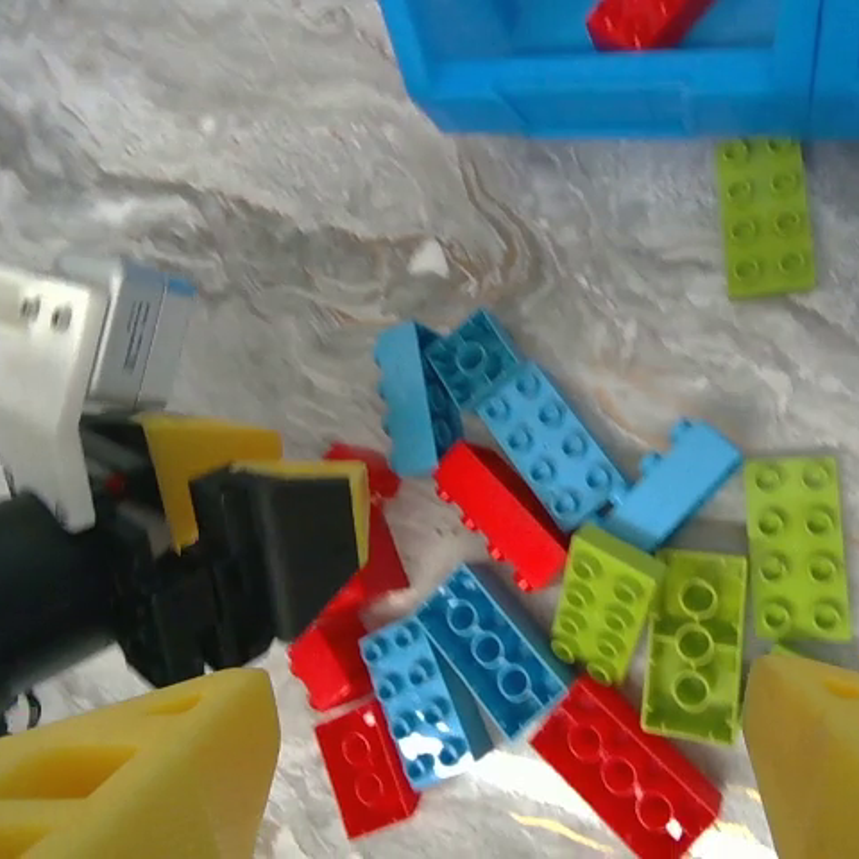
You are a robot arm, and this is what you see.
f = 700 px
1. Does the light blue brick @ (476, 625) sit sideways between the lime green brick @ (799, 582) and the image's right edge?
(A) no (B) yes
(A) no
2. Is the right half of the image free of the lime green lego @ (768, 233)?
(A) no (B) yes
(A) no
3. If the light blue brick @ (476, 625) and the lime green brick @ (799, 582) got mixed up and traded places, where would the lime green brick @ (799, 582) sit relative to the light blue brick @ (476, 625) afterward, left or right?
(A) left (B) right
(A) left
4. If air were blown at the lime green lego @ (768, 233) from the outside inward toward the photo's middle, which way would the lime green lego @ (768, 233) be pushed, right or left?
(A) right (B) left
(B) left
